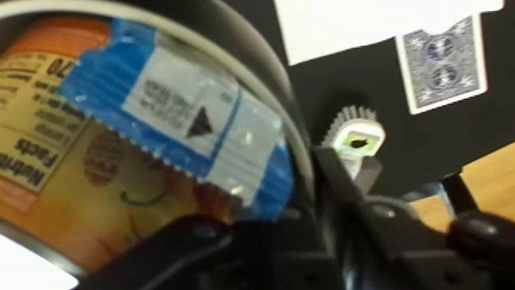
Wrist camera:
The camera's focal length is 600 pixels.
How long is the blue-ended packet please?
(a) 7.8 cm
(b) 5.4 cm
(b) 5.4 cm
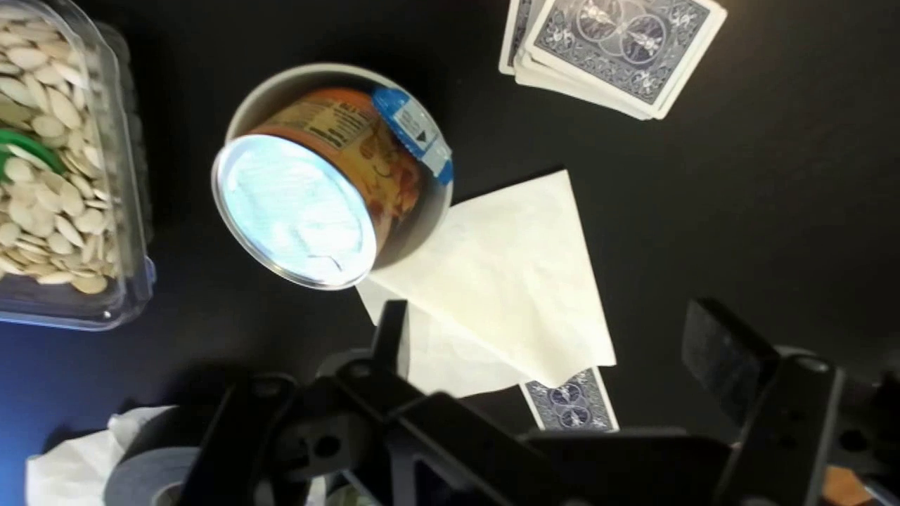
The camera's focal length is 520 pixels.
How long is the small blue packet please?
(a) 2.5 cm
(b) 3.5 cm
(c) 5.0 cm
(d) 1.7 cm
(c) 5.0 cm
